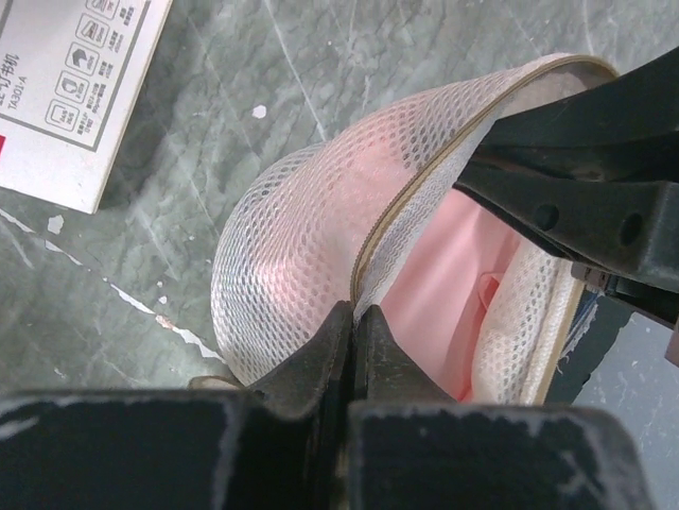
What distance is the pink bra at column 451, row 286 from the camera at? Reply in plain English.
About 9.1 inches from the camera.
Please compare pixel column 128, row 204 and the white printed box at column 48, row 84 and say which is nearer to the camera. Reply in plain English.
The white printed box at column 48, row 84, by the look of it.
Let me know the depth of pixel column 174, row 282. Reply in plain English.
9.8 inches or so.
